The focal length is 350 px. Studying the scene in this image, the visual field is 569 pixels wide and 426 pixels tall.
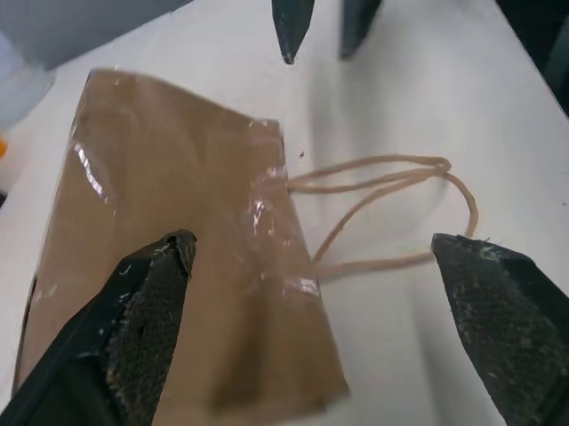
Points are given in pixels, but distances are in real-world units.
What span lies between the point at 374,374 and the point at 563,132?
0.15 meters

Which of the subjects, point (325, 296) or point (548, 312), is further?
point (325, 296)

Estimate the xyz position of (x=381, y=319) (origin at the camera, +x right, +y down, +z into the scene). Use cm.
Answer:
(4.5, 4.9, 16.2)

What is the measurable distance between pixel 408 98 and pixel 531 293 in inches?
7.77

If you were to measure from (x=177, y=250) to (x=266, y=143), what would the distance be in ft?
0.60

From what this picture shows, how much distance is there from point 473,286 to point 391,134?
0.526 ft

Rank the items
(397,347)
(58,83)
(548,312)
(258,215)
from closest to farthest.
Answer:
(548,312) < (397,347) < (258,215) < (58,83)

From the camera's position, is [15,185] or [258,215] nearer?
[258,215]

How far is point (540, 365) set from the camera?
0.06 meters

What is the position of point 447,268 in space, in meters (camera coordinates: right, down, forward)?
(0.044, 0.014, 0.094)

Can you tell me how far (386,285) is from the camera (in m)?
0.17

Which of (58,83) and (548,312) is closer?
(548,312)

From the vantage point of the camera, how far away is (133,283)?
0.227 ft

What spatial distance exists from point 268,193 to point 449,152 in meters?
0.11

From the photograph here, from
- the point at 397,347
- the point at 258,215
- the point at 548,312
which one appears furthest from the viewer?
the point at 258,215

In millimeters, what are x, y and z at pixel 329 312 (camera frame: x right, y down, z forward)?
(23, 49, 175)

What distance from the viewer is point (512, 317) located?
0.222 ft

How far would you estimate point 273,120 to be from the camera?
0.28 m

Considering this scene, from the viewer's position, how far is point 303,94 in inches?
11.18

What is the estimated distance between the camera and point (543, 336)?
6.0cm

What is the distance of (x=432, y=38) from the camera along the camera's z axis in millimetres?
257

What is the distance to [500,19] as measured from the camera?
0.789 ft
